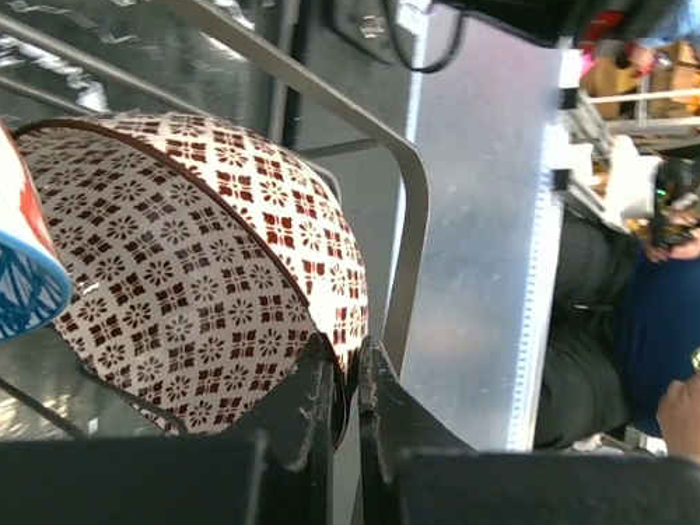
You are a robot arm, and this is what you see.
Need depth of the point at x=487, y=6 from the camera. Give it in cm.
20.7
Need depth of the point at x=93, y=16 from the camera. Give it in cm.
22.0
Need depth of the point at x=602, y=359 from the camera. Give it in cm.
93.2
